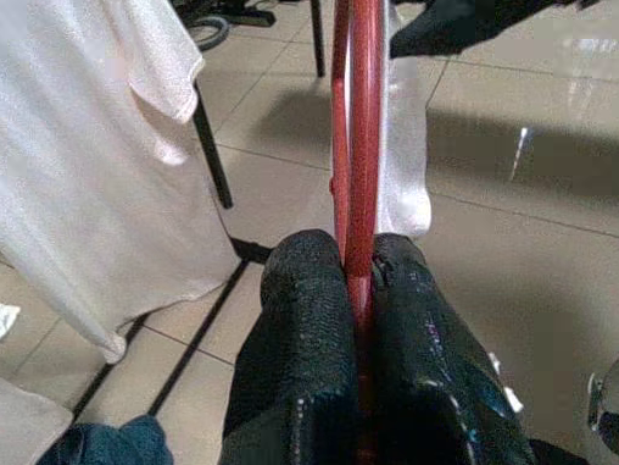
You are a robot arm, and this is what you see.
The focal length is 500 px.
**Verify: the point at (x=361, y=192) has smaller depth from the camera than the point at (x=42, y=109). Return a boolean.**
true

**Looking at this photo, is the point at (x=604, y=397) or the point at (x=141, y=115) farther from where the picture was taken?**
The point at (x=141, y=115) is the more distant one.

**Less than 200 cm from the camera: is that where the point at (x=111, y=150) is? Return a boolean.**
true

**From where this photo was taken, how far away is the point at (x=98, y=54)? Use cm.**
I'd say 61 cm.

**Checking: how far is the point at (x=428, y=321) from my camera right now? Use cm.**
About 7 cm.

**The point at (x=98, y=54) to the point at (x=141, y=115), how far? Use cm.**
10 cm

